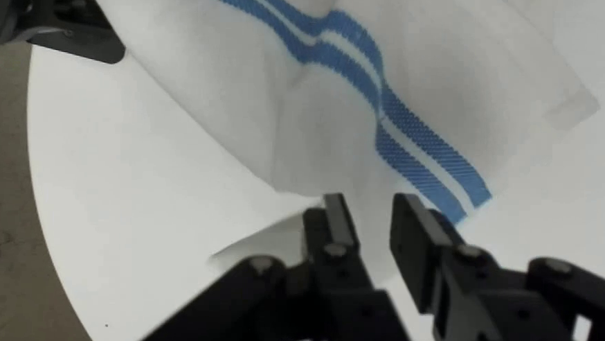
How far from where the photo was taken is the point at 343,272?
0.400 ft

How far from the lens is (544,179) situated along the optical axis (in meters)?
0.55

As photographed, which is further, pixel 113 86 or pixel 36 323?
pixel 36 323

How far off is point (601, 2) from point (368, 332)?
0.52 metres

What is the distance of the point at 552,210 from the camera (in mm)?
556

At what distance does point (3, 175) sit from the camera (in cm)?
126.2

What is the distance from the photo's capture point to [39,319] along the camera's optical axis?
1.39m

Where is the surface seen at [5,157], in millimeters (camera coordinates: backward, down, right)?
(-1251, -32, -750)

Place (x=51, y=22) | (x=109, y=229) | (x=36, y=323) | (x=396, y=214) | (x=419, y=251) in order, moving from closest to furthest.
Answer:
(x=419, y=251) < (x=396, y=214) < (x=51, y=22) < (x=109, y=229) < (x=36, y=323)

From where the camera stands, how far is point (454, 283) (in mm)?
121

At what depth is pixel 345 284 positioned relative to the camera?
0.382 feet

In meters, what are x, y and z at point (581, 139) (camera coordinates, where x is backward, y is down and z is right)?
(-0.537, -0.032, 0.285)

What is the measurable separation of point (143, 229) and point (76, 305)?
117 millimetres

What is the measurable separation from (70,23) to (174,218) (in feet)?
1.03

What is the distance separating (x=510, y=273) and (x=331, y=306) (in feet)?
0.19

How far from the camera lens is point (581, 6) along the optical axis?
0.50 meters

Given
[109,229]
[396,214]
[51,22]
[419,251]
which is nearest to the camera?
[419,251]

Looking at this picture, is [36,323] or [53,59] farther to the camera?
[36,323]

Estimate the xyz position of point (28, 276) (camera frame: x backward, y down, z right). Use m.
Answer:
(-1.348, 0.288, -0.748)

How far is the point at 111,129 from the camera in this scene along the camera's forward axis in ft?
1.60

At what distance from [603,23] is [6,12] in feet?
1.69

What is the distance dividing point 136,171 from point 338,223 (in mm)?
393

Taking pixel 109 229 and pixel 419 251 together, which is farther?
pixel 109 229
